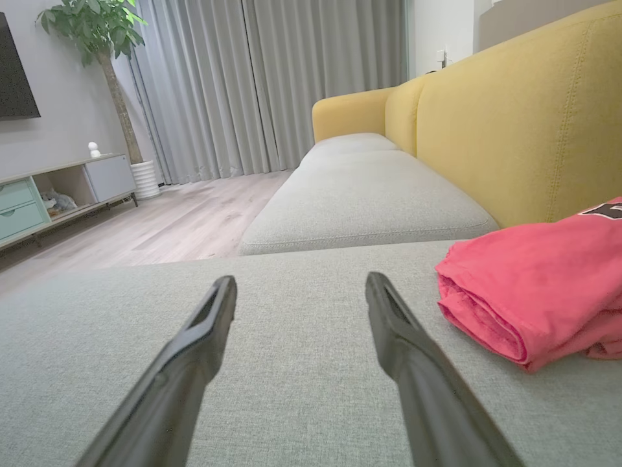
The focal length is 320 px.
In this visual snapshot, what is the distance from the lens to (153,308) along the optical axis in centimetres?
37.3

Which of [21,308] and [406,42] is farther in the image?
[406,42]

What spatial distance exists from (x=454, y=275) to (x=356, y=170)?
2.758ft

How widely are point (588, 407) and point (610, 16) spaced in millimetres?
565

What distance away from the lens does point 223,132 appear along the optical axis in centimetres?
368.0

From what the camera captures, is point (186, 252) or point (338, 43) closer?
point (186, 252)

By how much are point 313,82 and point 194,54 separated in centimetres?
129.5

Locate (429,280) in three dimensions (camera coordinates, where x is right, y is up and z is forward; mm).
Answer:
(127, -51, 347)

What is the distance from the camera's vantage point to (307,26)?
10.786 feet

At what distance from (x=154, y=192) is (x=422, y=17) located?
9.247 ft

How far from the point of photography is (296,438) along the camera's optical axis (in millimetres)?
189

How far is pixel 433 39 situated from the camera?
2.268m

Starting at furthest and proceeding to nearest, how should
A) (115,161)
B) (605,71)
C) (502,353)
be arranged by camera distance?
(115,161) → (605,71) → (502,353)

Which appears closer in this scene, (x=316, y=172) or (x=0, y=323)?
(x=0, y=323)

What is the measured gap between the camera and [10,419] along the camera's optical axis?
0.231 meters

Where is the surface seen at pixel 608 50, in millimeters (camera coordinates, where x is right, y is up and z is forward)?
(420, 259, 466)

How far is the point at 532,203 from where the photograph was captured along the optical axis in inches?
22.88

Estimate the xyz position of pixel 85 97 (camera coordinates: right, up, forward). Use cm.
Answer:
(-203.1, 122.8, 285.2)

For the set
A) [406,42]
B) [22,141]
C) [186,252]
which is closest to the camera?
[186,252]

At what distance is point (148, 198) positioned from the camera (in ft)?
10.648

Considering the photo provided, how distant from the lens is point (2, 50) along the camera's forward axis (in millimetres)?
2048

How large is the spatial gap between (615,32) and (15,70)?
3.099 m

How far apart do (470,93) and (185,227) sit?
5.770ft
